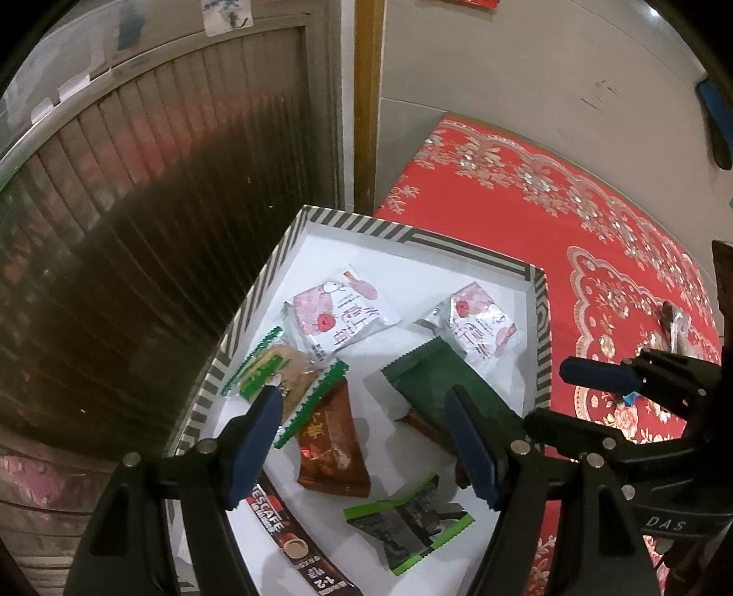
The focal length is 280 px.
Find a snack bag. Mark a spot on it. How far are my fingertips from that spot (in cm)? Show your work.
Where the fingertips would meet: pixel (361, 388), depth ≈ 13.1 cm
Snack bag: pixel (342, 311), depth ≈ 20.2 cm
Forward = object depth - fingertip depth = 20.2 - 13.1 = 7.1 cm
Right of the fingertips ≈ -1.4 cm
Down from the fingertips ≈ -3.7 cm
Total distance = √(forward² + right² + down²) = √(7.1² + (-1.4)² + (-3.7)²) = 8.1 cm
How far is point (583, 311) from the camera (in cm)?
23.4
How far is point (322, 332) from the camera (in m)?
0.193
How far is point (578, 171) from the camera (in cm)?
40.5
